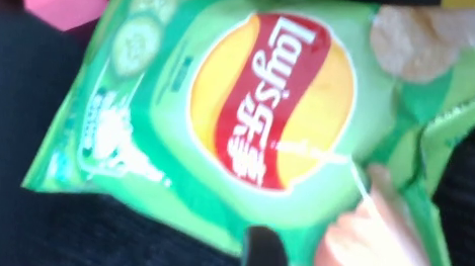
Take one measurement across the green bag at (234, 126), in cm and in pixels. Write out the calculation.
True size ≈ 17.1 cm
Edges: (69, 93), (443, 170)
Apparent size = √((443 − 69)² + (170 − 93)²) = 382 px
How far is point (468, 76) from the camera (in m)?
0.211
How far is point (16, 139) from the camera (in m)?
0.344
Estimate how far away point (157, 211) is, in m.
0.265
